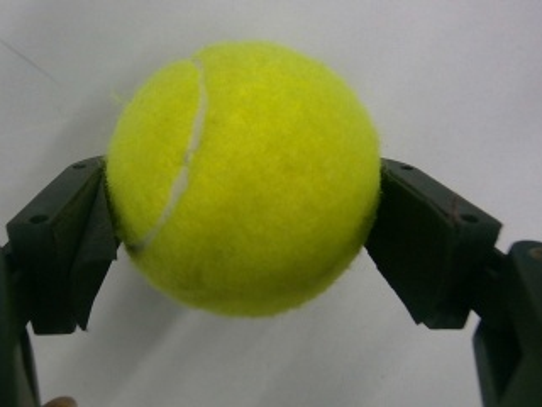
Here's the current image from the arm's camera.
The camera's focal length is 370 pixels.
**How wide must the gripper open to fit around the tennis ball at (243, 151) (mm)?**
58mm

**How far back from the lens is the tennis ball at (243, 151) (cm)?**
6.4cm

